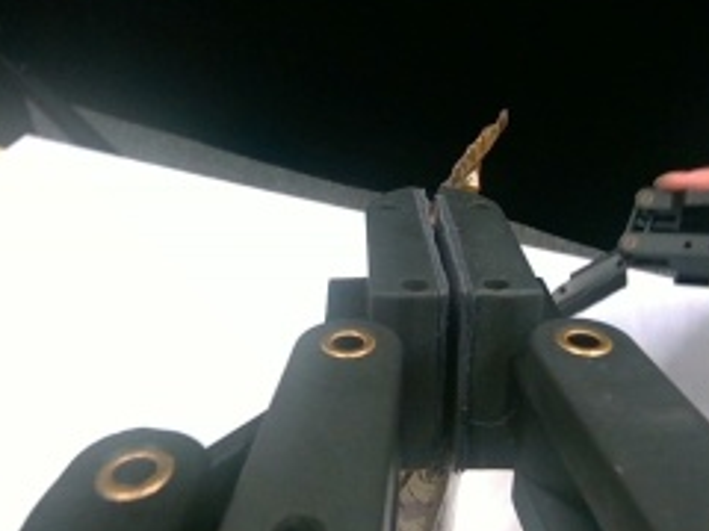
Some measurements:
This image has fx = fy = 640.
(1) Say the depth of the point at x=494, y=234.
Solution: about 9.9 centimeters
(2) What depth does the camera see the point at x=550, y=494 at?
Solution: about 7.8 centimeters
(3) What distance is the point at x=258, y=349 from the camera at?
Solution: about 34.0 centimeters
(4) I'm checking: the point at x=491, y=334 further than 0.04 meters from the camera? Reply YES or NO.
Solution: YES
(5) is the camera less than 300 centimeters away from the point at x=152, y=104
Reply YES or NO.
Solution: YES
